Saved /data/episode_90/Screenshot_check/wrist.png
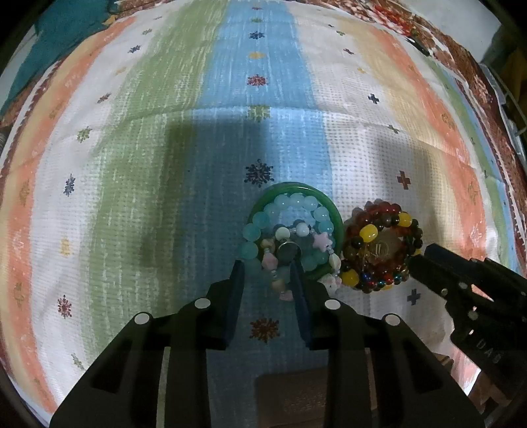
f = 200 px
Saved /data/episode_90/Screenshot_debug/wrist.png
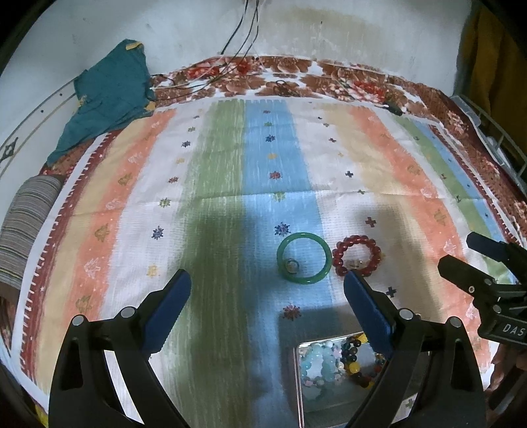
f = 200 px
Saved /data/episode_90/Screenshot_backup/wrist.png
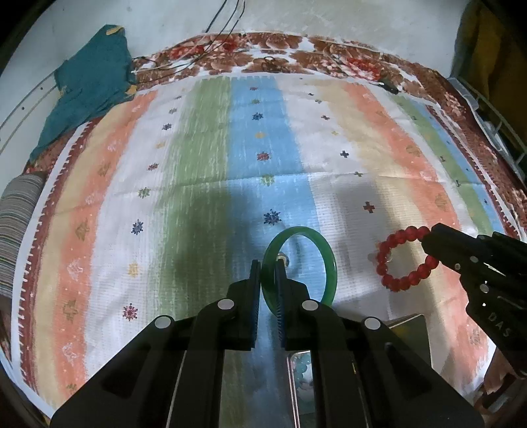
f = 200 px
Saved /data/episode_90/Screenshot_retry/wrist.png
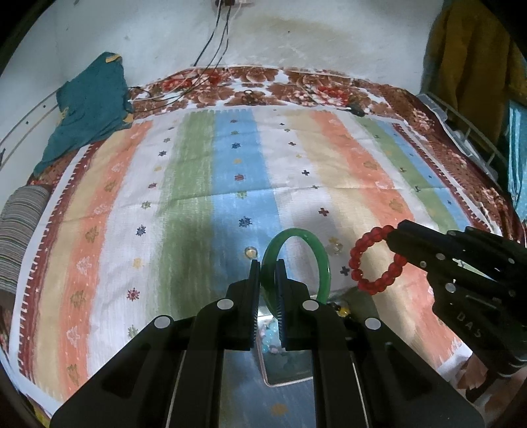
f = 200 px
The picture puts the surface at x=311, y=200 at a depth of 37.7 centimetres.
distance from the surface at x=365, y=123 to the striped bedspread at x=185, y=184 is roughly 66.8 centimetres
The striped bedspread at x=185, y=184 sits 38.5 centimetres from the camera.
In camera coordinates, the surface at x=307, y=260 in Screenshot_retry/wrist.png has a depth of 30.8 centimetres.
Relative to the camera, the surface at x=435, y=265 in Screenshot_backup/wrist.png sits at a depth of 11.7 centimetres.
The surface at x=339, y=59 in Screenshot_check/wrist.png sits 20.6 centimetres from the camera.
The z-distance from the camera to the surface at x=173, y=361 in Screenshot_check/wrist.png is 4.6 centimetres.
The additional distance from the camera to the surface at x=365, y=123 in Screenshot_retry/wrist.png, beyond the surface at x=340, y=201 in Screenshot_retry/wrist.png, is 26.4 centimetres.
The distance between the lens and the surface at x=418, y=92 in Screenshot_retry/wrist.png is 85.5 centimetres.
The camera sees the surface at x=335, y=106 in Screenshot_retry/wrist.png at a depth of 69.4 centimetres.
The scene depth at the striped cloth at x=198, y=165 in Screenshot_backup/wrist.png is 30.2 centimetres.
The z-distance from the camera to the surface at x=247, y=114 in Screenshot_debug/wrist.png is 48.8 centimetres.
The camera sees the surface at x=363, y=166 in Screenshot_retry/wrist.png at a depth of 46.7 centimetres.
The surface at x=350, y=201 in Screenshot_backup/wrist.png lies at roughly 27.3 centimetres from the camera.
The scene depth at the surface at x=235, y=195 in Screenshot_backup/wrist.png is 27.6 centimetres.
